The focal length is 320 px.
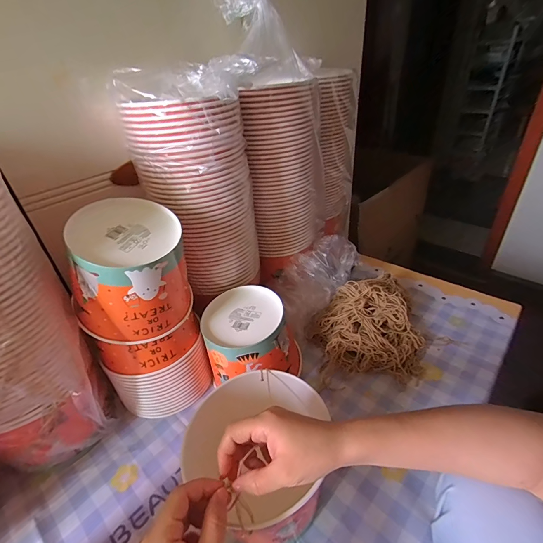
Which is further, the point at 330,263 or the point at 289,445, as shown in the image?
the point at 330,263

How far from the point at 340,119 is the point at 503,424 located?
1.876 ft

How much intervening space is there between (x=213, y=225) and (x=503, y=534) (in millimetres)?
480

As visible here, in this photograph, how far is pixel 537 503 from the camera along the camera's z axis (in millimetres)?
294

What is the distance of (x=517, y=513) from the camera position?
0.295 meters

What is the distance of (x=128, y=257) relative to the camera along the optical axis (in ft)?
1.217

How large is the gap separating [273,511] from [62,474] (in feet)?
1.166

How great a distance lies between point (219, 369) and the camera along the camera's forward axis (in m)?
0.495

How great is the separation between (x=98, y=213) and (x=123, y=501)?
38.3cm

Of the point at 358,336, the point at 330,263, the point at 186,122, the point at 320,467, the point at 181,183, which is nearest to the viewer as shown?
the point at 320,467

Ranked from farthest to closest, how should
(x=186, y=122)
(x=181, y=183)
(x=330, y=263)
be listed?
(x=330, y=263), (x=181, y=183), (x=186, y=122)

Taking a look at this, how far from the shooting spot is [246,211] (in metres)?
0.512

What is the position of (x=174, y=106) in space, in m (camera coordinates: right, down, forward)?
(-0.119, -0.203, 0.388)

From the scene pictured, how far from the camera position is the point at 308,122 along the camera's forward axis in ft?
1.746

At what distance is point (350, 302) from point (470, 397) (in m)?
0.240

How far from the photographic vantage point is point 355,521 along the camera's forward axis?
15.15 inches

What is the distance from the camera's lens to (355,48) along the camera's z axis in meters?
0.893

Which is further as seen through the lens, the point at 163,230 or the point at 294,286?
the point at 294,286

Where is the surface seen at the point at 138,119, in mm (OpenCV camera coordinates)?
(-170, -195, 406)

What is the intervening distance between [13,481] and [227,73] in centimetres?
61.9

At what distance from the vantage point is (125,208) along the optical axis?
16.48 inches

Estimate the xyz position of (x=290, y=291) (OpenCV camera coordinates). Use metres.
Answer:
(0.038, 0.041, 0.648)

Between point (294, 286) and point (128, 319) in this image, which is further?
point (294, 286)
